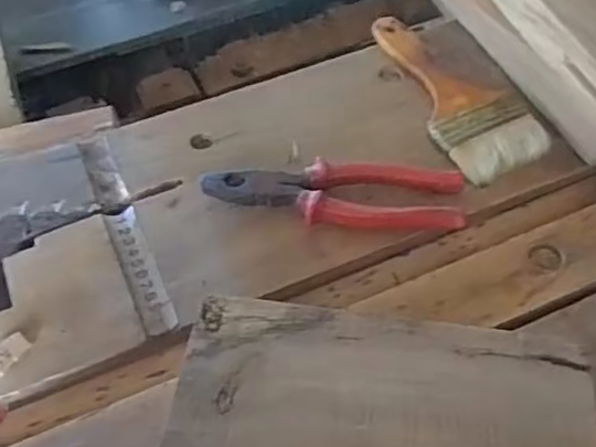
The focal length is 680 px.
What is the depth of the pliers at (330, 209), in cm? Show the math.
Edge pixels: (200, 182), (459, 192)
Physical span parallel to the image plane ~ 17.7 cm
Span in the image = sqrt((459 - 200)**2 + (192 - 182)**2) = 259 px
Depth = focal length * physical span / span in the image = 680 * 17.7 / 259 = 46.5 cm
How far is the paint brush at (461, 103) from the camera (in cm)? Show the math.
Edge pixels: (382, 17), (511, 172)
Physical span parallel to the image plane ~ 15.7 cm
Span in the image = sqrt((511 - 382)**2 + (172 - 17)**2) = 202 px
Depth = focal length * physical span / span in the image = 680 * 15.7 / 202 = 52.9 cm
